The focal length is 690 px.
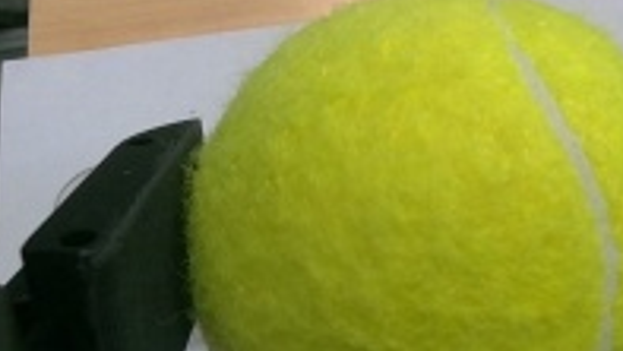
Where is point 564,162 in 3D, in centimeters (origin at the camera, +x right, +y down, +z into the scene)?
(2.7, -0.1, 7.2)

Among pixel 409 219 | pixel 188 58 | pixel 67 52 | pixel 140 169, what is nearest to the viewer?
pixel 409 219

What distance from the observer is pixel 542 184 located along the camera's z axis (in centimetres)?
7.1

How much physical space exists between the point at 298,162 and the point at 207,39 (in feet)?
0.758

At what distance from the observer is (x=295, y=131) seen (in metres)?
0.081

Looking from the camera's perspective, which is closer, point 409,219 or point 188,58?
point 409,219

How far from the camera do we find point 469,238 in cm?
7.1

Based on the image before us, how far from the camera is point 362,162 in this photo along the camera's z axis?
75mm

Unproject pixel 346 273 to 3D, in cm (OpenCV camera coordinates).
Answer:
(0.4, 1.1, 7.5)

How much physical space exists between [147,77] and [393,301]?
0.234m

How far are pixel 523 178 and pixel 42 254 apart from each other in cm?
5.3

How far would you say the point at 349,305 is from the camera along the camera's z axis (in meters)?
0.076

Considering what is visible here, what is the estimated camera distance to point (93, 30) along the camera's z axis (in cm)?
33.7

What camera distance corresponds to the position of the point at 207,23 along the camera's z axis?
0.337 metres

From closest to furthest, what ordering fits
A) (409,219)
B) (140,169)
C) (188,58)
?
(409,219) < (140,169) < (188,58)

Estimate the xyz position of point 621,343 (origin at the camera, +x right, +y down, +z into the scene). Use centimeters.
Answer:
(3.5, 1.9, 7.3)

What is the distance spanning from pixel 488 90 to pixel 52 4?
315 millimetres

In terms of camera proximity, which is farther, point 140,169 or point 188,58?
point 188,58

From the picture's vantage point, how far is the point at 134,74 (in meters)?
0.291

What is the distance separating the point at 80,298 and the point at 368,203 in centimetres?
3.3

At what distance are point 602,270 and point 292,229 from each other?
35 mm

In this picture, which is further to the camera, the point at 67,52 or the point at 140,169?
the point at 67,52

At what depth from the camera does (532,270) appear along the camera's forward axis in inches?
2.79
